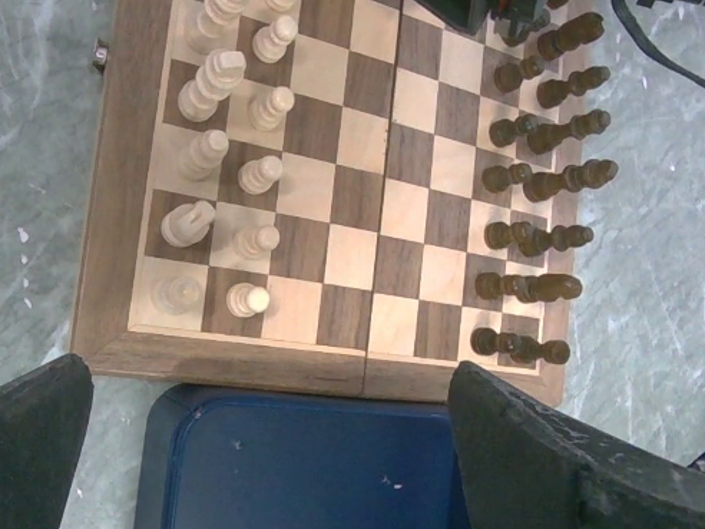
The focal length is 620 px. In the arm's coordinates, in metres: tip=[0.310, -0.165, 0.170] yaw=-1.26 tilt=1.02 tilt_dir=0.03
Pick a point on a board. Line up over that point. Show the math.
Board: pixel (360, 191)
Going straight down, the gripper lands at: (151, 352)
Error right in the image ≈ 0.105 m
Error up in the image ≈ 0.084 m
Image right, in the arm's axes = (cos(yaw), sin(yaw)) = (cos(-1.26), sin(-1.26)) = (0.306, -0.952)
Image up, in the arm's axes = (-sin(yaw), cos(yaw)) = (0.952, 0.306)
Move = error right × image right + error up × image up = 0.105 × (0.306, -0.952) + 0.084 × (0.952, 0.306) = (0.112, -0.074) m
Target = tip + move = (0.310, -0.165) + (0.112, -0.074) = (0.422, -0.239) m
Distance to move = √(0.112² + (-0.074)²) = 0.134 m
Lined up already (within 0.02 m)? 0.134 ≥ 0.02, so no
